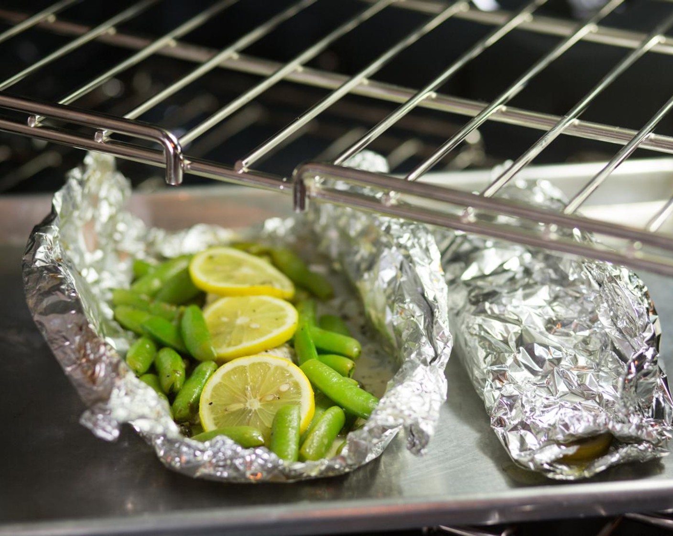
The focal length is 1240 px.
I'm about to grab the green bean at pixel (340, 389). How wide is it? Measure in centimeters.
1.3 cm
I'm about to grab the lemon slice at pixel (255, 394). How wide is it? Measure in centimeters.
5.4 cm
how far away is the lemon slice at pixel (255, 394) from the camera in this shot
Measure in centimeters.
60.0 cm
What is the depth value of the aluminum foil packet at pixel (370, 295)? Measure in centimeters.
66.5 cm
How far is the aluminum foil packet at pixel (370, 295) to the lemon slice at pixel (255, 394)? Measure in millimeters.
98 mm
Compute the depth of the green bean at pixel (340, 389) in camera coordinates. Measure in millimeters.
604 mm
